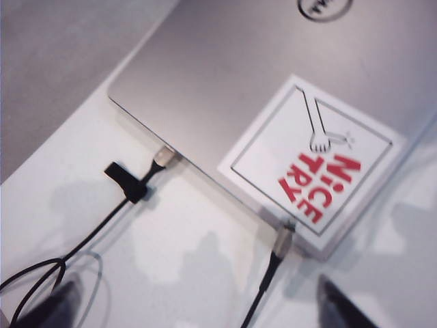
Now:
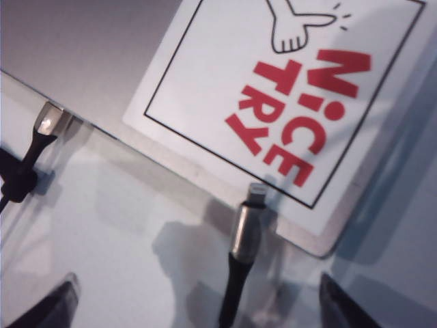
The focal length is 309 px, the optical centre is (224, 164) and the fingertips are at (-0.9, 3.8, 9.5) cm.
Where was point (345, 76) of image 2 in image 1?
[347, 170]
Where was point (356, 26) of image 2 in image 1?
[356, 146]
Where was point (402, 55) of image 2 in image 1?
[377, 167]
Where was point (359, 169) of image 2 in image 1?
[346, 220]
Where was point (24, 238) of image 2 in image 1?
[128, 225]
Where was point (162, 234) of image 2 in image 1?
[225, 238]
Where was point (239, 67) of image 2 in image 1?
[289, 153]
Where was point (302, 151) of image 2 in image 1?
[318, 205]
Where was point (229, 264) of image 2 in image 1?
[270, 258]
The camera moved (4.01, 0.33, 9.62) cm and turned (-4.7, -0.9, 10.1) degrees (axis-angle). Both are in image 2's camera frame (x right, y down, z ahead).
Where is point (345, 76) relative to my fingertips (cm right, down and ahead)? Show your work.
Same point in image 1: (347, 170)
Lens distortion: small
Without the rotation = (347, 170) rotated by (4.7, 0.9, -10.1) degrees = (350, 122)
Parallax in y = 122 − 76 = 46 px
Pixels from centre = 122 − 164 = -42 px
Depth = (focal length × move down − pixels from centre × move ahead) ÷ parallax = (309 × 0.33 − (-42) × 9.62) ÷ 46 = (101.97 − (-404.04)) ÷ 46 = 506.01 ÷ 46 = 11.0 cm
Right of the camera = (x − centre x) × depth ÷ focal length = (345 − 224) × 11.0 ÷ 309 = 4.3 cm
Down from the camera = (y − centre y) × depth ÷ focal length = (76 − 164) × 11.0 ÷ 309 = -3.1 cm
Offset = (right, down, depth) − fingertips = (4.3, -3.1, 11.0) − (-0.9, 3.8, 9.5) = (5.2, -6.9, 1.5) cm
Between the fingers? no
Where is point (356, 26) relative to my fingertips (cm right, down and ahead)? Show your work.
Same point in image 1: (356, 146)
Lens distortion: small
Without the rotation = (356, 146) rotated by (4.7, 0.9, -10.1) degrees = (356, 96)
Parallax in y = 96 − 26 = 70 px
Pixels from centre = 96 − 164 = -68 px
Depth = (focal length × move down − pixels from centre × move ahead) ÷ parallax = (309 × 0.33 − (-68) × 9.62) ÷ 70 = (101.97 − (-654.16)) ÷ 70 = 756.13 ÷ 70 = 10.8 cm
Right of the camera = (x − centre x) × depth ÷ focal length = (356 − 224) × 10.8 ÷ 309 = 4.6 cm
Down from the camera = (y − centre y) × depth ÷ focal length = (26 − 164) × 10.8 ÷ 309 = -4.8 cm
Offset = (right, down, depth) − fingertips = (4.6, -4.8, 10.8) − (-0.9, 3.8, 9.5) = (5.5, -8.6, 1.3) cm
Between the fingers? no
